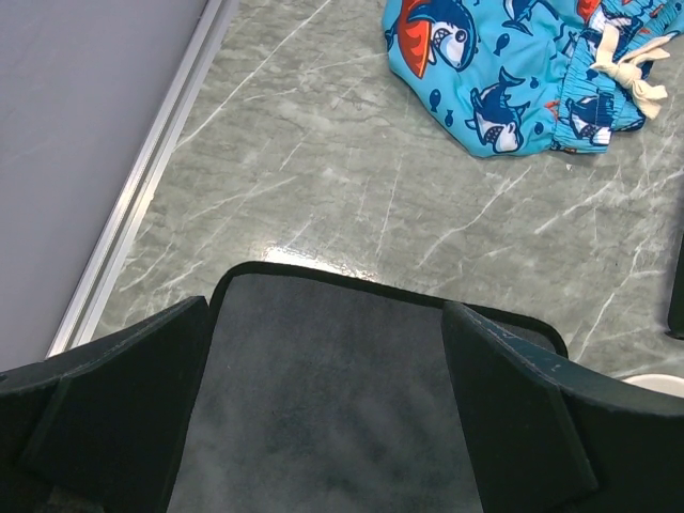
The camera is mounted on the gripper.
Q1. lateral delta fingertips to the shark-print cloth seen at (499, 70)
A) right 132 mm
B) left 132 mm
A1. A)

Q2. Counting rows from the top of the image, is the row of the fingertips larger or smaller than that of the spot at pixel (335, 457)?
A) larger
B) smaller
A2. B)

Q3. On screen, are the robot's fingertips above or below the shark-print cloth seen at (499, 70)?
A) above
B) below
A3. B)

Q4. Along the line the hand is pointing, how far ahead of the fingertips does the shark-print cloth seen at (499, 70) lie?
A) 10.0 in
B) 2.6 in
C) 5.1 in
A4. A)

